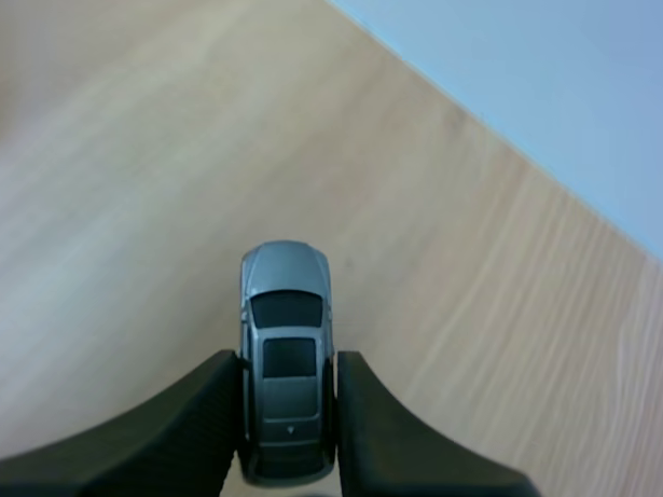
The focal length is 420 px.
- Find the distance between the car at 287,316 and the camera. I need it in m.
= 0.111
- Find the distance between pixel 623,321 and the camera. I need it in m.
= 0.214
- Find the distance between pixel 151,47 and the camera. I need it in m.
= 0.194
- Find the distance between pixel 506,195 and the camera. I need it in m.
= 0.221
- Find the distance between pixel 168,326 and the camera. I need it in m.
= 0.157
